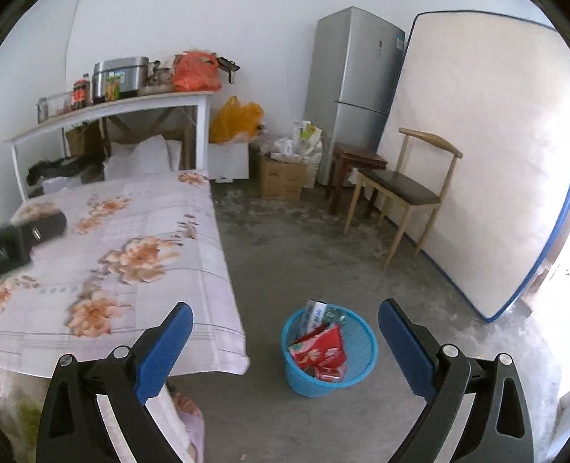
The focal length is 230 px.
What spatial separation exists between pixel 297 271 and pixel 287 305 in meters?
0.203

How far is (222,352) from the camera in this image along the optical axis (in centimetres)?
21.8

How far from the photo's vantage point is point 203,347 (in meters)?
0.211

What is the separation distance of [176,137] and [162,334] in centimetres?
160.0

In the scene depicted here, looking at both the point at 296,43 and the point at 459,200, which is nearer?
the point at 459,200

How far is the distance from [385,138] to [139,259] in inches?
70.26

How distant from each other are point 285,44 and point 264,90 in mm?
510

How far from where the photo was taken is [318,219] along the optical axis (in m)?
1.456

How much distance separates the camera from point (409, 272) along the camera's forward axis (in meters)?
1.104

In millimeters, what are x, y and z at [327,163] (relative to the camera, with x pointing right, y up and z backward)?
(335, 542, -1754)

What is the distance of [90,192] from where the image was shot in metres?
0.469

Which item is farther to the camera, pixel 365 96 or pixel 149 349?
pixel 365 96

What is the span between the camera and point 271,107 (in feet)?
6.238

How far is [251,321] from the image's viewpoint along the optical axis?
771 millimetres

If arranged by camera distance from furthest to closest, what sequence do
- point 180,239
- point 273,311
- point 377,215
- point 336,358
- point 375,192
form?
point 377,215, point 375,192, point 273,311, point 336,358, point 180,239

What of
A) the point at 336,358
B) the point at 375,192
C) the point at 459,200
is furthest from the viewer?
the point at 375,192

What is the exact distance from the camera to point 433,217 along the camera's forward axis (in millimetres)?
1095

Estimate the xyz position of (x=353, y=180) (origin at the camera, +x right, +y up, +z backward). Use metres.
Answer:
(0.425, 0.318, -1.376)

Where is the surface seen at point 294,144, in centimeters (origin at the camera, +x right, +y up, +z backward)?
(7.1, 63.7, -159.8)

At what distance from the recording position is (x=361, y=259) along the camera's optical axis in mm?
1157

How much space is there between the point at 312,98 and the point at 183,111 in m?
1.136

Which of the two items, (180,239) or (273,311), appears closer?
(180,239)

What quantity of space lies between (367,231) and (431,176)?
0.552m
